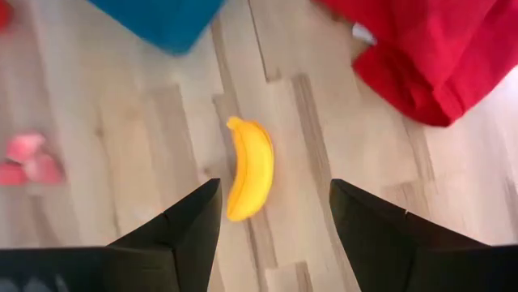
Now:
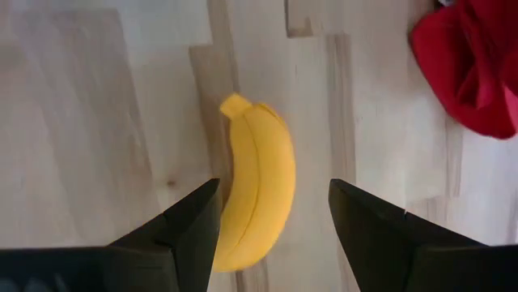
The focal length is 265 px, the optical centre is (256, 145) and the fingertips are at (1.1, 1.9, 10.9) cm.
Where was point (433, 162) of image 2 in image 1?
[399, 153]
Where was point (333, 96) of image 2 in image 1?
[303, 113]
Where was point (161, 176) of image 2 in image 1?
[201, 166]
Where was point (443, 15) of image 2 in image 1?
[374, 51]
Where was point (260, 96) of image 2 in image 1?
[253, 118]
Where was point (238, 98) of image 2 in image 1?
[235, 118]
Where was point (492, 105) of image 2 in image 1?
[428, 103]
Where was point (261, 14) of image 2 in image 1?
[250, 73]
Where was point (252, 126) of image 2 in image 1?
[242, 134]
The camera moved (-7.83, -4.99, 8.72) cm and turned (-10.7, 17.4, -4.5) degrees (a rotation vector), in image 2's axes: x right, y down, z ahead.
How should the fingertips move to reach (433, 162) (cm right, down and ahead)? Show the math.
In image 1: (399, 153)
Lens distortion: small
Corrected for the turn = (399, 153) rotated by (10.7, -17.4, 4.5) degrees = (309, 112)
Shift in x = 309 - 433 = -124 px
Pixels from centre = 309 - 256 = 53 px
Depth = (focal length * move right - pixels from centre * move ahead) / shift = (265 * (-7.83) - 53 * 8.72) / (-124) = (-2074.95 - 462.16) / (-124) = -2537.11 / (-124) = 20.5 cm
Right of the camera: about 13.9 cm
Down from the camera: about 1.3 cm
Offset = (right, down, depth) - fingertips = (13.9, 1.3, 20.5) - (1.1, 1.9, 10.9) = (12.8, -0.6, 9.6) cm
Between the fingers? no
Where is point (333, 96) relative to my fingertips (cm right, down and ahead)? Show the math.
In image 1: (303, 113)
Lens distortion: small
Corrected for the turn = (303, 113) rotated by (10.7, -17.4, 4.5) degrees = (226, 62)
Shift in x = 226 - 333 = -107 px
Pixels from centre = 226 - 256 = -30 px
Depth = (focal length * move right - pixels from centre * move ahead) / shift = (265 * (-7.83) - (-30) * 8.72) / (-107) = (-2074.95 - (-261.6)) / (-107) = -1813.35 / (-107) = 16.9 cm
Right of the camera = (x - centre x) * depth / focal length = (333 - 256) * 16.9 / 265 = 4.9 cm
Down from the camera = (y - centre y) * depth / focal length = (96 - 145) * 16.9 / 265 = -3.1 cm
Offset = (right, down, depth) - fingertips = (4.9, -3.1, 16.9) - (1.1, 1.9, 10.9) = (3.8, -5.0, 6.0) cm
Between the fingers? no
